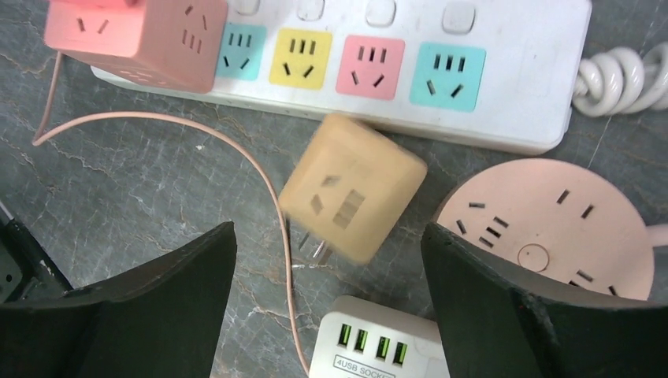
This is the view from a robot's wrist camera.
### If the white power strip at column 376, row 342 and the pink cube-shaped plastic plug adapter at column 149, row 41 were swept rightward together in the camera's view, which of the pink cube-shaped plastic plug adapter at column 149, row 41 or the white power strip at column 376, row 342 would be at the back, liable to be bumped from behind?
The pink cube-shaped plastic plug adapter.

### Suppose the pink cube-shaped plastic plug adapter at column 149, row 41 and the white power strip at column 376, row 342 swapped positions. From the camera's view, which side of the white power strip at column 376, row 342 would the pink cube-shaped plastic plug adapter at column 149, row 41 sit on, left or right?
Right.

